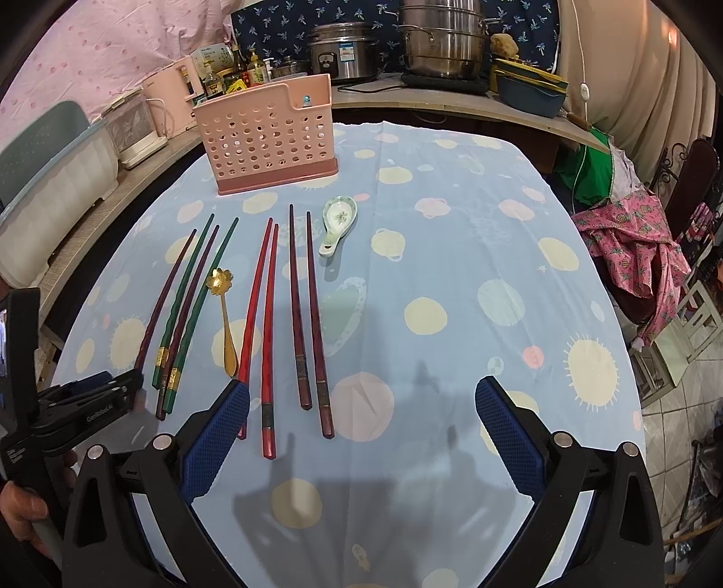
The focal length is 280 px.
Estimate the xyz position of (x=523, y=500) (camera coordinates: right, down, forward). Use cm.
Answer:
(10.6, 13.0, 12.9)

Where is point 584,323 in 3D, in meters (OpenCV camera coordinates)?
(0.205, 0.018, 0.200)

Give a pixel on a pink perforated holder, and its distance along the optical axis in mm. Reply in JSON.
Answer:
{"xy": [267, 136], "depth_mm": 304}

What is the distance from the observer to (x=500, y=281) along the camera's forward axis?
0.234 meters

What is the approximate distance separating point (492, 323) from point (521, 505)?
14.4cm

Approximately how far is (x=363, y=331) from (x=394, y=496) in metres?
0.123

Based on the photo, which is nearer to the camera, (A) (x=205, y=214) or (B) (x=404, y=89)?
(A) (x=205, y=214)

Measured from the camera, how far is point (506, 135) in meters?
0.635

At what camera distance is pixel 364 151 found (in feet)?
1.347

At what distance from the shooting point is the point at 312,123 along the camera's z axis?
0.304 metres

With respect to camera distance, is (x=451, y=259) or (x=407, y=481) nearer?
(x=407, y=481)

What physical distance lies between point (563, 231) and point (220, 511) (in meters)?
0.444

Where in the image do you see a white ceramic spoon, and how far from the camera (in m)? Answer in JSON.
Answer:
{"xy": [337, 226], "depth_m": 0.290}

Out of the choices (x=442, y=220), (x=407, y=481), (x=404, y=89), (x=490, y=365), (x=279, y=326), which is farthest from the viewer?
(x=404, y=89)

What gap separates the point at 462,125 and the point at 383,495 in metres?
0.857

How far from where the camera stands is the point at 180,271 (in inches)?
10.76

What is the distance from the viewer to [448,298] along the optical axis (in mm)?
227

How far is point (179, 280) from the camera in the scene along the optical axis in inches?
10.44

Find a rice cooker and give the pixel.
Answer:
(344,54)

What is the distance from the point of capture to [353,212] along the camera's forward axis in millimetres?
296
